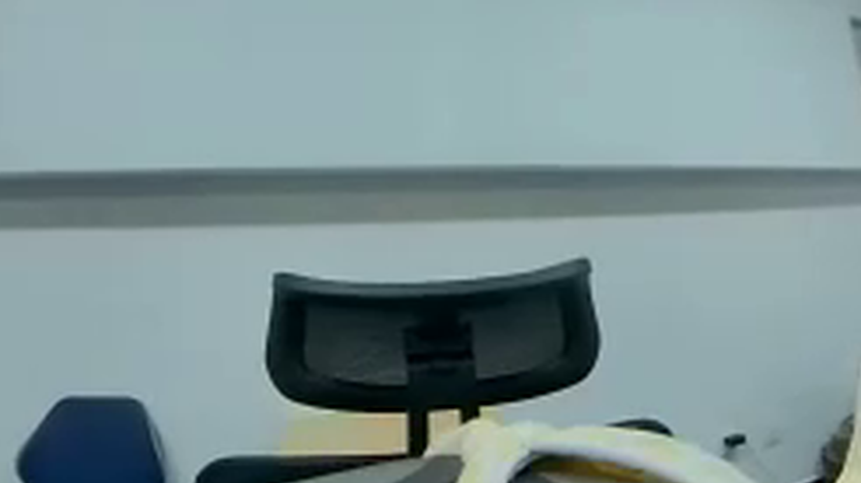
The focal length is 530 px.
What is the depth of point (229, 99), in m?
1.48
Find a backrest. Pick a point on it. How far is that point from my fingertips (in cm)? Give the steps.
Where the fingertips would meet: pixel (513, 428), depth ≈ 11.0 cm
Backrest: pixel (348, 348), depth ≈ 48.2 cm
Ahead = object depth - fingertip depth = 48.2 - 11.0 = 37.2 cm
Right of the fingertips ≈ -13.0 cm
Down from the fingertips ≈ 10.2 cm
Total distance = sqrt(ahead^2 + right^2 + down^2) = sqrt(37.2^2 + (-13.0)^2 + 10.2^2) = 40.7 cm
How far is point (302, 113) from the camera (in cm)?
152.4
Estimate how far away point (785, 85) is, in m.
2.01
